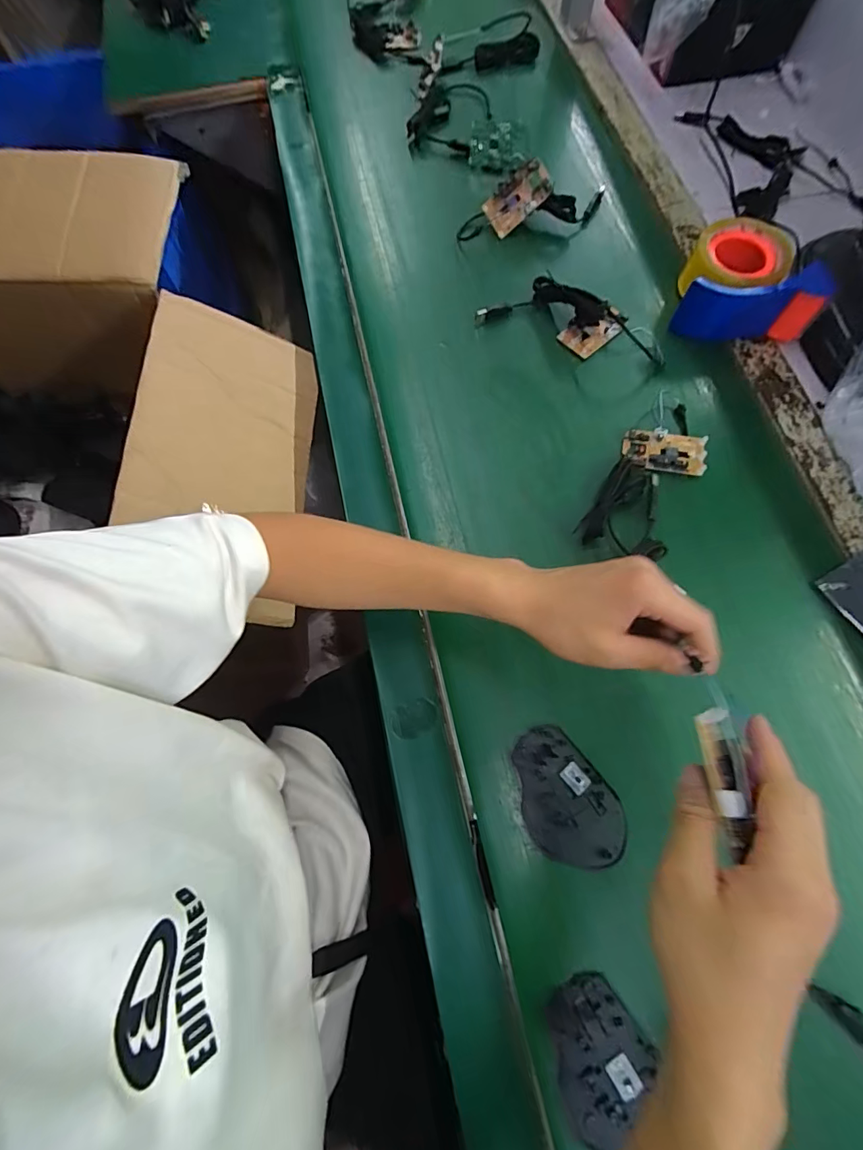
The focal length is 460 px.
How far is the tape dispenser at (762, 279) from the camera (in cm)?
51.5
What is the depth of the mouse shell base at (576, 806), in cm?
37.2
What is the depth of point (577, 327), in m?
0.511
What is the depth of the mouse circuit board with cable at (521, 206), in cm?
58.8
